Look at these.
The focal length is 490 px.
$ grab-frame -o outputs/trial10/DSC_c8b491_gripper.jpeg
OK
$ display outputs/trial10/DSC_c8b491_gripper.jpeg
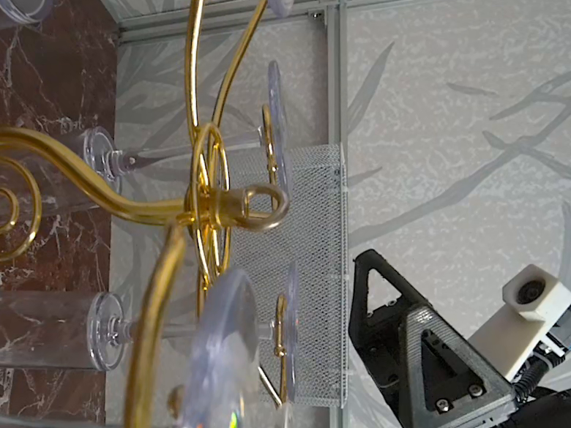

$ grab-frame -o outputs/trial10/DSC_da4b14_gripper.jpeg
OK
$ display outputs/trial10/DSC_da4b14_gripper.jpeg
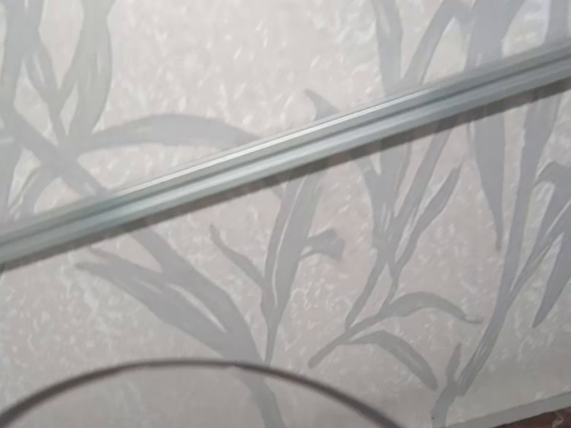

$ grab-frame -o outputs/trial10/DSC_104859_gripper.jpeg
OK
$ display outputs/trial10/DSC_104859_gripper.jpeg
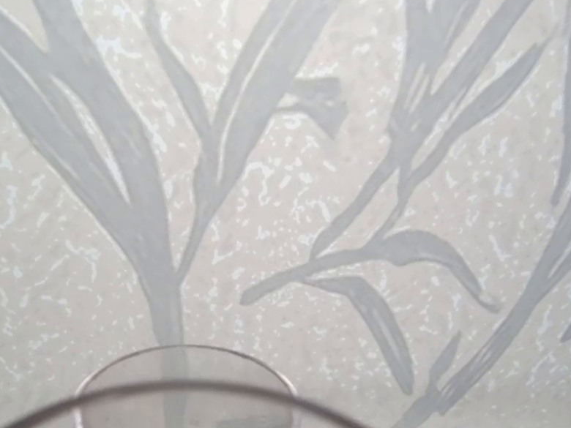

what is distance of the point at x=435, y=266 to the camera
0.423 m
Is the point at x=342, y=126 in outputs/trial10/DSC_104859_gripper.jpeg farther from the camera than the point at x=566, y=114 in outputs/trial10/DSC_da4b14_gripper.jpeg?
No
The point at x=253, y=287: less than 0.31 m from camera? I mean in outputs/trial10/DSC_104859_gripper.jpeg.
No
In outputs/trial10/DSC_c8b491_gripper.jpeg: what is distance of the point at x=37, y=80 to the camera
0.604 m
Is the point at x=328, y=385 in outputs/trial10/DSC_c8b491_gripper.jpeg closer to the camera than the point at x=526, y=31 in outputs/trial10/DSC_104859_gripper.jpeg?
No
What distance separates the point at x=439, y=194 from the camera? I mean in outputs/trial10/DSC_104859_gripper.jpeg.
0.410 m
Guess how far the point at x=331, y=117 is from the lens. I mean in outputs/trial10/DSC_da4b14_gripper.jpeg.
0.522 m
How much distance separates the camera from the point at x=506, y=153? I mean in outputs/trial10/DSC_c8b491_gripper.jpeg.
0.829 m
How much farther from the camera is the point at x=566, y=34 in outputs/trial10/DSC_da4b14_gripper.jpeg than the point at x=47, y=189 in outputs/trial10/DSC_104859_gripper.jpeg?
0.235 m
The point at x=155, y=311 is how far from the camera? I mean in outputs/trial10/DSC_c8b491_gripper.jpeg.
0.070 m
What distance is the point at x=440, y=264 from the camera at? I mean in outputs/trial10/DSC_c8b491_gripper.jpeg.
0.804 m
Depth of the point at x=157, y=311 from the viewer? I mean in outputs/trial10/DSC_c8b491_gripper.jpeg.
0.070 m
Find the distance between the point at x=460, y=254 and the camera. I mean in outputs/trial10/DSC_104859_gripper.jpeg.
0.425 m
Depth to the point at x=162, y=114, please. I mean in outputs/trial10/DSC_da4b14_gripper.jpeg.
0.505 m
